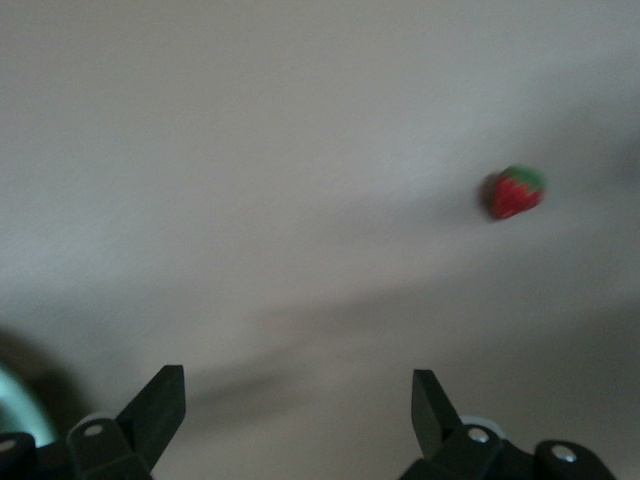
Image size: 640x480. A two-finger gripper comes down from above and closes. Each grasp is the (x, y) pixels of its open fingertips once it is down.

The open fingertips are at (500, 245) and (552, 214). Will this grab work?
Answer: No

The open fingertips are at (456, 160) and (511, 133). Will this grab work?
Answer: No

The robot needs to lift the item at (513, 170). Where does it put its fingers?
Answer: [[463, 200], [549, 188]]

